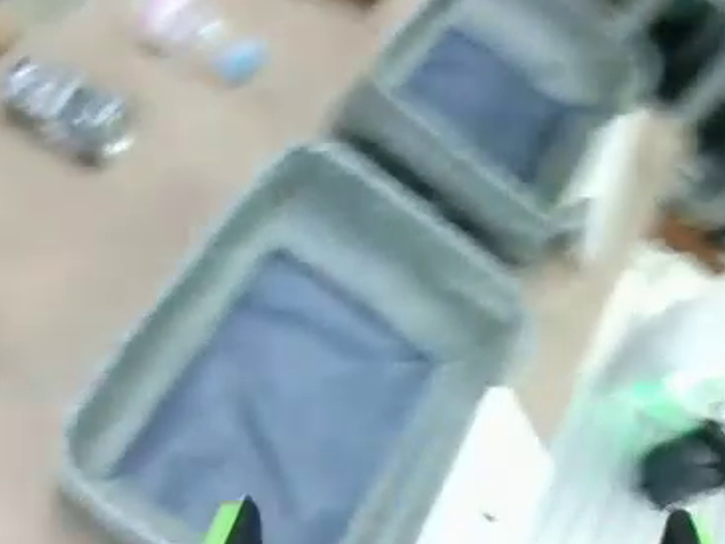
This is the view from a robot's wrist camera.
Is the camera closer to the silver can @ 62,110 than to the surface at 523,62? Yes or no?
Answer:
yes
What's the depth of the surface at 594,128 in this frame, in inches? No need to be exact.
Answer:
29 in
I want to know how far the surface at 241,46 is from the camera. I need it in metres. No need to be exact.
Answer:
0.62 m
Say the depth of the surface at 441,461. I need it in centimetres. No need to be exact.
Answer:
50 cm
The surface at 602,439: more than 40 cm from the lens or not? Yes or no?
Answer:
yes
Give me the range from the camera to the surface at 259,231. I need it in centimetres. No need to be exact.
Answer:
54 cm
